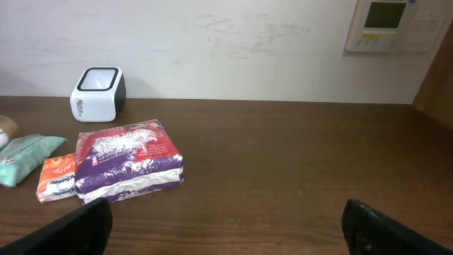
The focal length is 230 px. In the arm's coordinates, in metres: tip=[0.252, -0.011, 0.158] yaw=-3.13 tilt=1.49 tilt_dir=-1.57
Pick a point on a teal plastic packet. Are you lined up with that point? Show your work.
Teal plastic packet: at (29, 149)
Going straight down, the gripper lands: below the image
Error right in the image ≈ -0.288 m
Error up in the image ≈ 0.212 m
Image right, in the arm's axes = (cos(yaw), sin(yaw)) = (cos(-3.13), sin(-3.13)) = (-1.000, -0.012)
Image up, in the arm's axes = (-sin(yaw), cos(yaw)) = (0.012, -1.000)
Move = error right × image right + error up × image up = -0.288 × (-1.000, -0.012) + 0.212 × (0.012, -1.000) = (0.291, -0.209) m
Target = tip + move = (0.252, -0.011) + (0.291, -0.209) = (0.543, -0.220) m
Distance to move = √(0.291² + (-0.209)²) = 0.358 m
Lined up (within 0.02 m)? 0.358 ≥ 0.02, so no
